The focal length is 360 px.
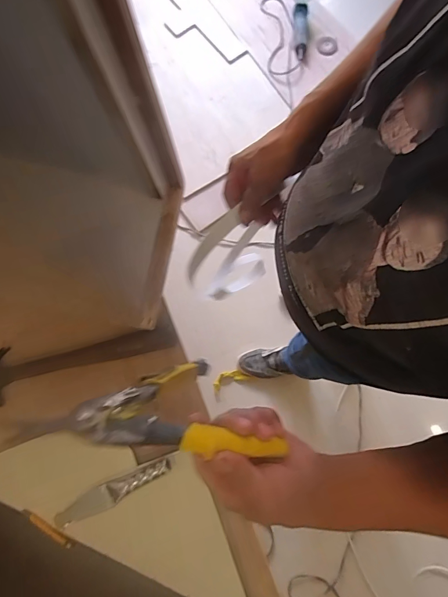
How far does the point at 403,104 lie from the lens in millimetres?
246

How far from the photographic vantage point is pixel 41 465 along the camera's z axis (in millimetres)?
599

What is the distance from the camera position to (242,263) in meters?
0.891

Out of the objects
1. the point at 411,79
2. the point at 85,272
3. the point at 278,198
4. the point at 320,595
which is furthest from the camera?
the point at 320,595

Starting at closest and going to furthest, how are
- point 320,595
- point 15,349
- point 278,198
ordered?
point 278,198 < point 15,349 < point 320,595

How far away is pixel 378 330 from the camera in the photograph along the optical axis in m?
0.286

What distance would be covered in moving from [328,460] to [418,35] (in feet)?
1.200

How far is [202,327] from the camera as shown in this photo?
53.30 inches

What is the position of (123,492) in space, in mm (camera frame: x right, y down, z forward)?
(-154, 299, 566)

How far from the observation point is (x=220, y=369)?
1.351m

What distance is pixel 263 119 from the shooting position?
1.745 metres

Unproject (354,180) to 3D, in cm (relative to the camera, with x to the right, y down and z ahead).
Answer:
(10.7, -9.7, 29.6)

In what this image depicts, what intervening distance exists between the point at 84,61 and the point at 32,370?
1.602 feet

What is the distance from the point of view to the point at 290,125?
15.85 inches

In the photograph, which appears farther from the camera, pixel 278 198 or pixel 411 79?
pixel 278 198

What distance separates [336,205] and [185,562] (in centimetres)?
54.1

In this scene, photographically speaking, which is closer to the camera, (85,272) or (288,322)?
(85,272)

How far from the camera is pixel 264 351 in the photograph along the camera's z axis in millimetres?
1339

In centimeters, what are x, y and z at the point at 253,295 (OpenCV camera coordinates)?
(11.4, -1.3, 137.7)

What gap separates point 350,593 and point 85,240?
145.9 cm

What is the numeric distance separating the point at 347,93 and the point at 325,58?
153.4 cm

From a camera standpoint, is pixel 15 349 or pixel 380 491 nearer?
pixel 380 491

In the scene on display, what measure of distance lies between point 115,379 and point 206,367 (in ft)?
0.775
